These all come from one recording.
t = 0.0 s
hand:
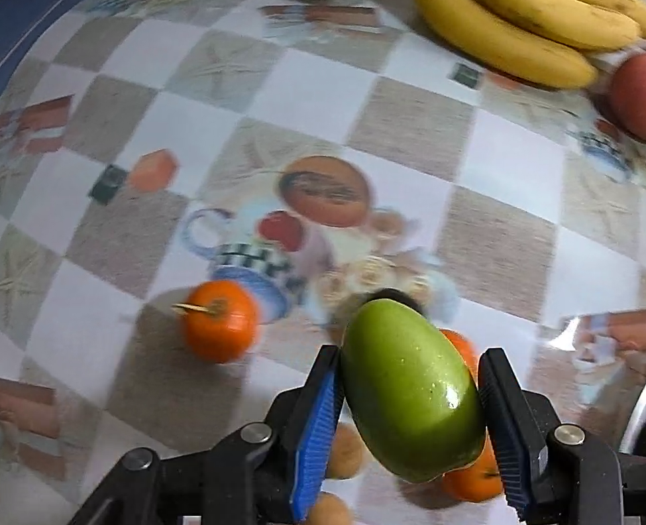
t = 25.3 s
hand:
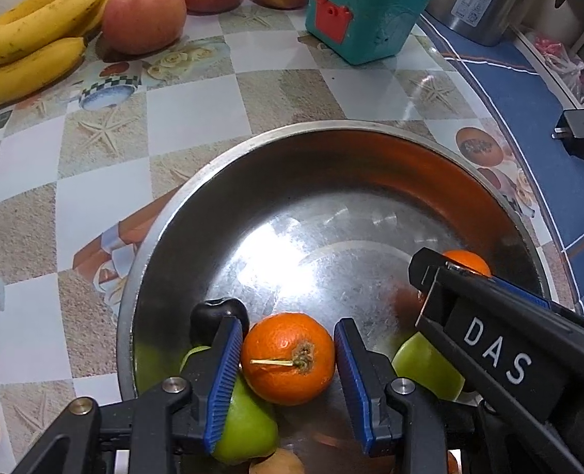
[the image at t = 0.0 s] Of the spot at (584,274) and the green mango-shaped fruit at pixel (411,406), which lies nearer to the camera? The green mango-shaped fruit at pixel (411,406) is nearer the lens.
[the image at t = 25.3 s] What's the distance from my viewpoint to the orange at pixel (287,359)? Roughly 10.0 cm from the viewpoint.
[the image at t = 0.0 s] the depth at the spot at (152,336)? Roughly 19.4 cm.
